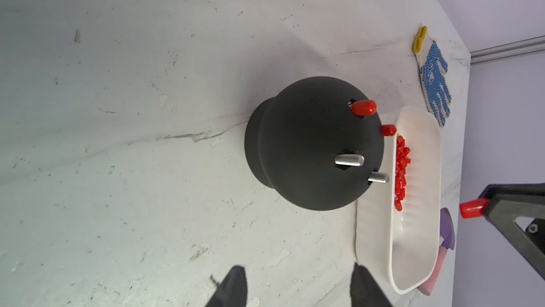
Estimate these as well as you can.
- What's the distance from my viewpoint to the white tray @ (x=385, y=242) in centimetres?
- 32.9 cm
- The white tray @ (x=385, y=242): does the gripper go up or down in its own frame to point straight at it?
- down
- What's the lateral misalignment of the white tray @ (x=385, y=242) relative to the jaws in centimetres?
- right by 10.7 cm
